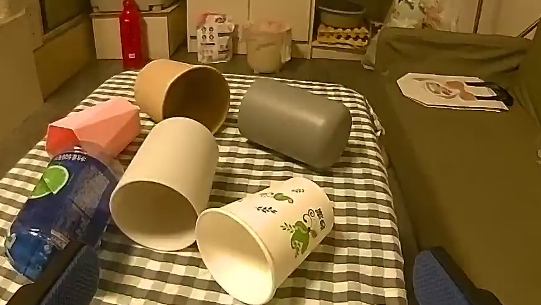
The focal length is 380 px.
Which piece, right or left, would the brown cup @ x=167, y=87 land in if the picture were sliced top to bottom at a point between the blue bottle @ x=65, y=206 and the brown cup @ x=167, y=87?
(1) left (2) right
2
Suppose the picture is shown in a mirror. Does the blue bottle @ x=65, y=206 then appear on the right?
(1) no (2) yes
2
